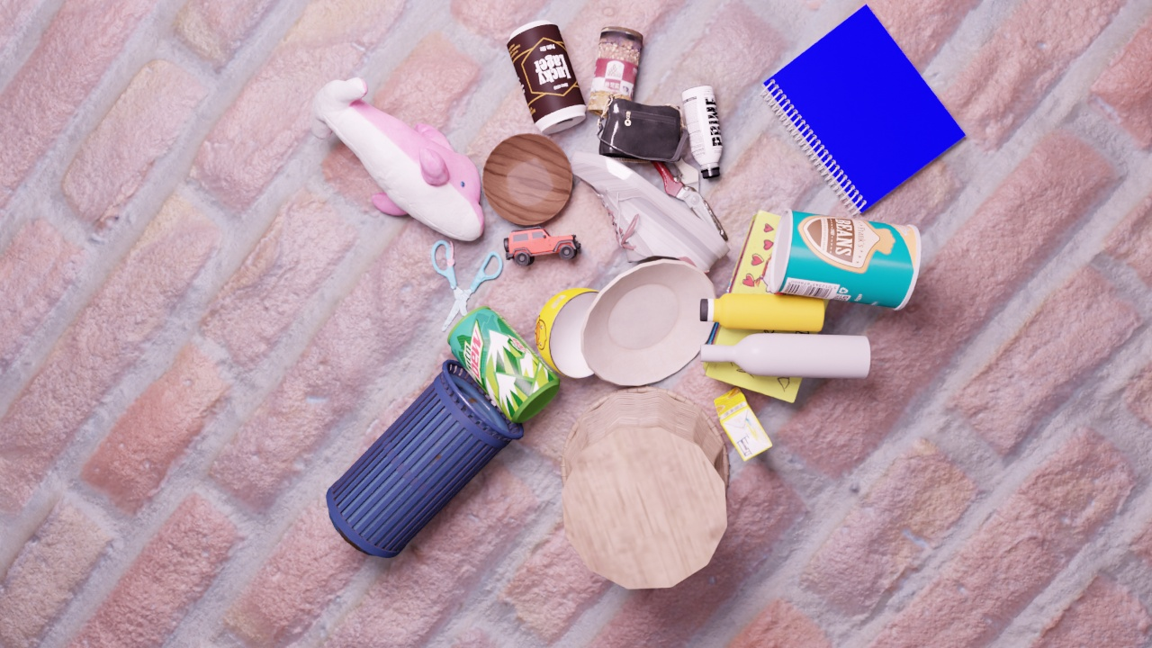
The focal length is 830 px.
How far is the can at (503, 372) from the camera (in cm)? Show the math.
Edges: (459, 320), (544, 408)
Physical size ≈ 15.9 cm
Apparent size = √((544 - 459)² + (408 - 320)²) = 122 px
Distance = focal length · physical size / apparent size = 830 · 15.9 / 122 = 108.2 cm
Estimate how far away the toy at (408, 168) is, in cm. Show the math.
Edges: (312, 107), (483, 224)
Physical size ≈ 26.8 cm
Apparent size = √((483 - 312)² + (224 - 107)²) = 207 px
Distance = focal length · physical size / apparent size = 830 · 26.8 / 207 = 107.5 cm
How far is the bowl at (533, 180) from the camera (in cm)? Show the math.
Edges: (528, 133), (528, 226)
Physical size ≈ 12.4 cm
Apparent size = 226 - 133 = 93 px
Distance = focal length · physical size / apparent size = 830 · 12.4 / 93 = 110.7 cm
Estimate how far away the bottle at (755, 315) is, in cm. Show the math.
Edges: (699, 308), (824, 316)
Physical size ≈ 15.2 cm
Apparent size = √((824 - 699)² + (316 - 308)²) = 125 px
Distance = focal length · physical size / apparent size = 830 · 15.2 / 125 = 100.9 cm
